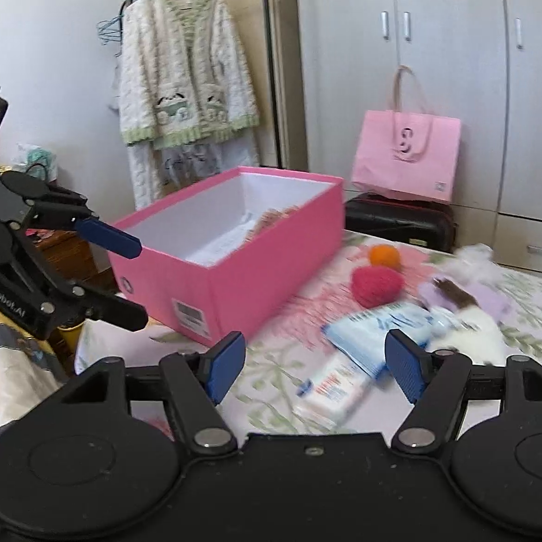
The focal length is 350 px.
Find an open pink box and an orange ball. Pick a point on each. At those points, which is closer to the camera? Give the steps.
Open pink box: at (244, 264), depth ≈ 32.7 cm
Orange ball: at (384, 255), depth ≈ 45.7 cm
Depths: 32.7 < 45.7
Closer: open pink box
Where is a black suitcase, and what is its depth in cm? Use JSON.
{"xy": [398, 217], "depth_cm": 98.4}
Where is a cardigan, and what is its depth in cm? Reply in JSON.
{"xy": [184, 88], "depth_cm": 106.1}
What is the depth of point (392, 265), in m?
0.454
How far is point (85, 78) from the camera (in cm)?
120.6
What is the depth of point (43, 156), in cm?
111.6
